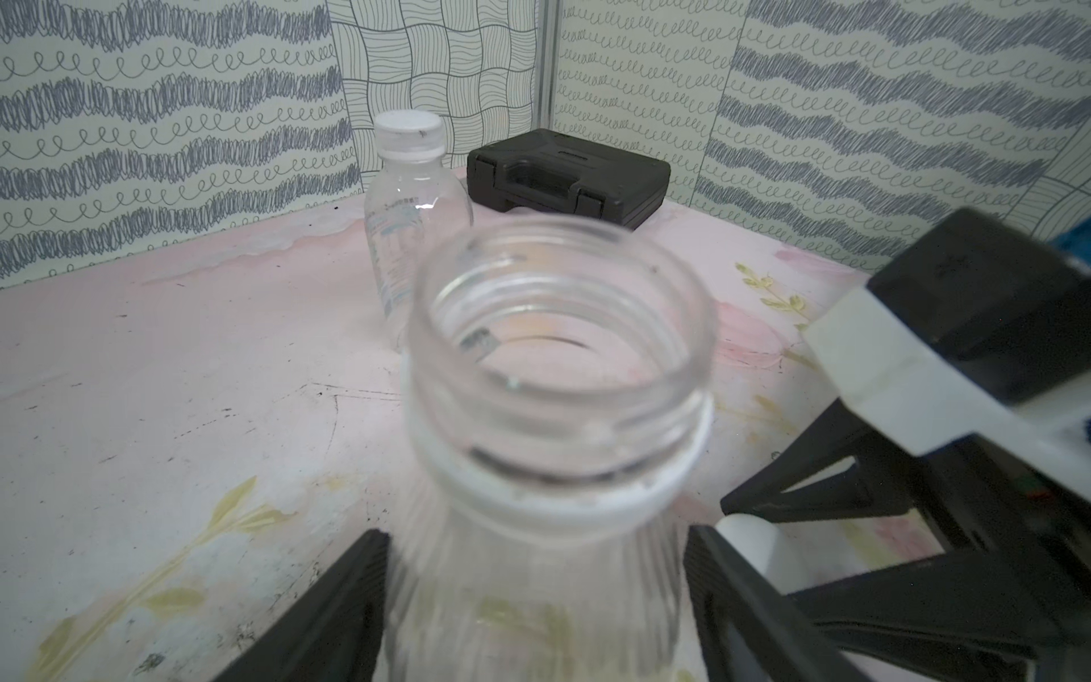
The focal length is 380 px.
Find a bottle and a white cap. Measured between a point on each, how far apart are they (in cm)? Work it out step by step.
Bottle: pixel (418, 209), depth ≈ 23.9 cm
White cap: pixel (411, 138), depth ≈ 21.9 cm
Offset in the image plane ≈ 3.2 cm
Depth offset = 23.9 - 21.9 = 2.0 cm
Distance = √(offset in the image plane² + depth offset²) = √(3.2² + 2.0²) = 3.8 cm
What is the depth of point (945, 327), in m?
0.083
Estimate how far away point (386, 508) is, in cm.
22.5
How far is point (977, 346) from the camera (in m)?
0.083
